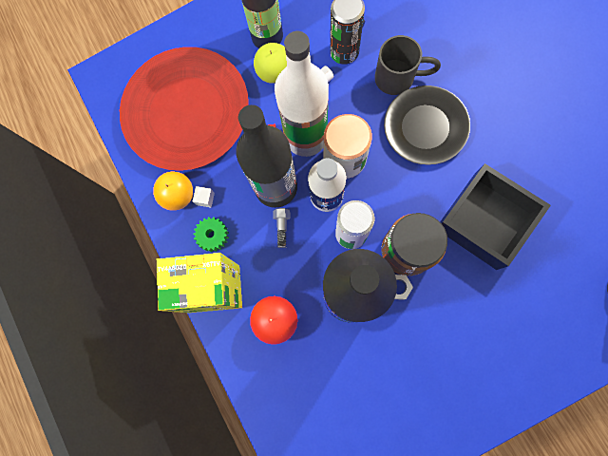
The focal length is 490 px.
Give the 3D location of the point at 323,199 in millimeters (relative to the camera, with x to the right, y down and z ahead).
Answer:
(29, -45, 770)

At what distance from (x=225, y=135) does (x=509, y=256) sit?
50.9cm

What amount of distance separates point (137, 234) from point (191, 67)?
0.74 meters

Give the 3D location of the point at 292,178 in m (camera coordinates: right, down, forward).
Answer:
(-0.019, -0.077, 0.766)

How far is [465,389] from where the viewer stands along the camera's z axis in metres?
0.79

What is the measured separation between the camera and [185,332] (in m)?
1.44

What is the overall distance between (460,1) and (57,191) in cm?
91.8

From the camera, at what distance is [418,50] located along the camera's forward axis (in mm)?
829

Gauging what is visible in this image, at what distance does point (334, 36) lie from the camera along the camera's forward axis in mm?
828

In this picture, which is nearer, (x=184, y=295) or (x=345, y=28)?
(x=184, y=295)

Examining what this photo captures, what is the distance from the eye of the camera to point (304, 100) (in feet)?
2.21

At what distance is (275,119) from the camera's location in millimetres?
892

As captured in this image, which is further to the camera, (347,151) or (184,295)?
(347,151)

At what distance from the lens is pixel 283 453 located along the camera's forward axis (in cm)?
78.4

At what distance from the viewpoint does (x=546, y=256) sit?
32.54 inches

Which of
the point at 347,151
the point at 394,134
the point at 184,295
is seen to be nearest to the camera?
the point at 184,295

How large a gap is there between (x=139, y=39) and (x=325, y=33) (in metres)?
0.36
